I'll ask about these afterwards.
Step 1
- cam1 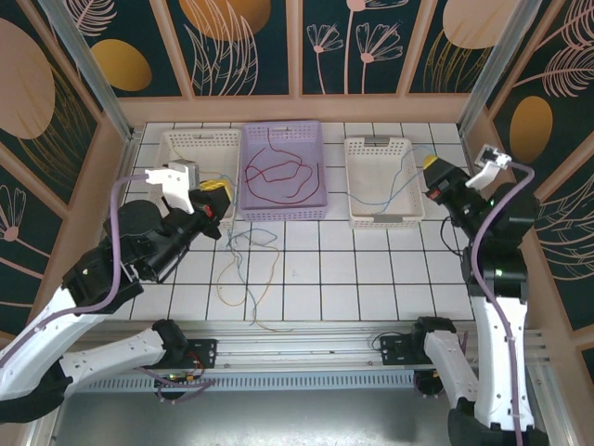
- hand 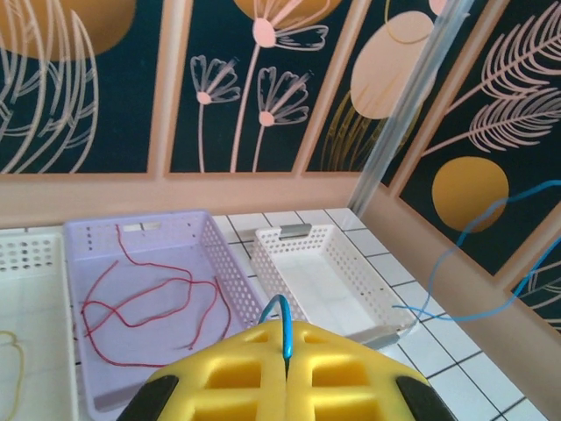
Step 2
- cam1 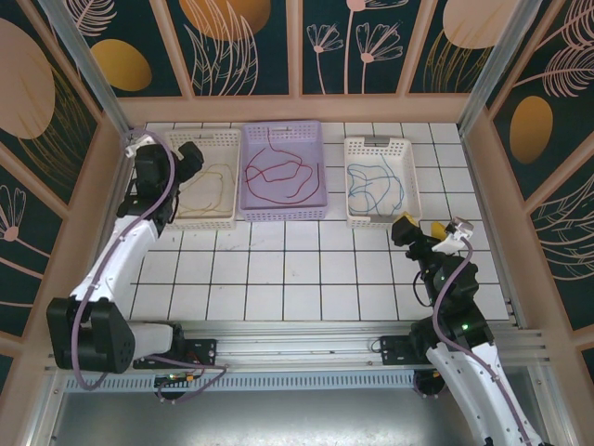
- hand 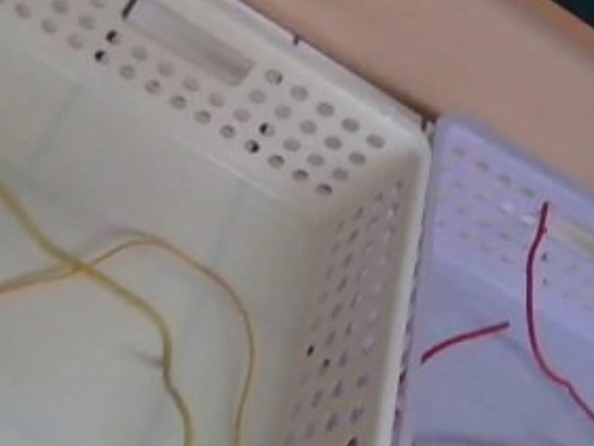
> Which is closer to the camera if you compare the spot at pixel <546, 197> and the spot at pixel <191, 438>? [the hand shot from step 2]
The spot at pixel <191, 438>
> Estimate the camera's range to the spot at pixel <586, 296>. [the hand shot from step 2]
50 cm
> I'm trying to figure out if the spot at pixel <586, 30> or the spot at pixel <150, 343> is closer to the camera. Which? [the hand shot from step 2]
The spot at pixel <150, 343>
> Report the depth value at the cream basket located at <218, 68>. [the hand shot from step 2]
40 cm
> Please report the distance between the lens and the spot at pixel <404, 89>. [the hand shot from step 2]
55 cm
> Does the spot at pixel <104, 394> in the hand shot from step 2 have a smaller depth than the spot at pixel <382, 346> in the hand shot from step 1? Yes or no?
Yes
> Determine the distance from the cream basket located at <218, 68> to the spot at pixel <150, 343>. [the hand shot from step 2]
13 cm
